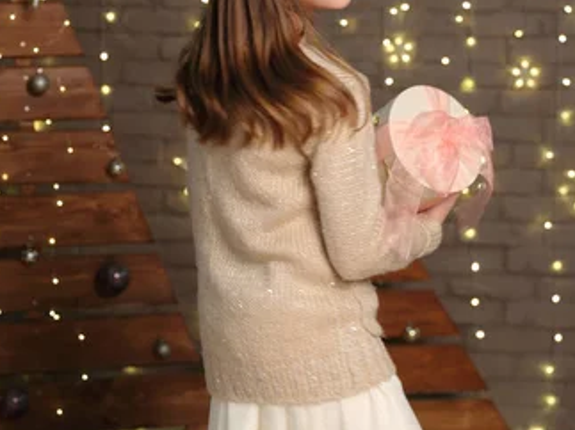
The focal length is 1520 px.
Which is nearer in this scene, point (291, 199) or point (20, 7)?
point (291, 199)

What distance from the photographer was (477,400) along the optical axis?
169 inches

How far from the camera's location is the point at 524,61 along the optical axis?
439 cm

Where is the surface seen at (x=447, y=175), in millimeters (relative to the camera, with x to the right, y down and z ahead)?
(239, -60, 2263)

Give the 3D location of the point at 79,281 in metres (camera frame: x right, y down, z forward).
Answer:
(-0.50, 0.16, 3.68)

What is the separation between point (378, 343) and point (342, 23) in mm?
2223

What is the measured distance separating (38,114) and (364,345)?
1.56 meters

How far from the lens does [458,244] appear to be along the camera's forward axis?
175 inches

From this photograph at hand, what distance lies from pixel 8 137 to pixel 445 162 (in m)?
1.64

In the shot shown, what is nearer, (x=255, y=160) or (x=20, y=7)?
(x=255, y=160)

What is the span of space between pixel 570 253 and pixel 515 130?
1.29 ft

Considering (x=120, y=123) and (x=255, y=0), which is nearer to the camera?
(x=255, y=0)

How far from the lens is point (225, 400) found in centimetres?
236

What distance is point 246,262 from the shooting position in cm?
231

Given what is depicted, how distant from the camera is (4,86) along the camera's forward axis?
11.9 feet

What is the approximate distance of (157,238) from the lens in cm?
455

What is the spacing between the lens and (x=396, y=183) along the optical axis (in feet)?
7.47

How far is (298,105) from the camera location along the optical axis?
2160 millimetres

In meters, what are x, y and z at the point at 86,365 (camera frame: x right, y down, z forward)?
(-0.48, 0.36, 3.68)

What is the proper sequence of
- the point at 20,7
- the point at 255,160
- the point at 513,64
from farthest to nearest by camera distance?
the point at 513,64 → the point at 20,7 → the point at 255,160

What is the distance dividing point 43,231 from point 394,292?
1.05 metres

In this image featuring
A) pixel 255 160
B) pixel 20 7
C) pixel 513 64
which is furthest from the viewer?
pixel 513 64

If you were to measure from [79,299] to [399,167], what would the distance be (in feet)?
5.18
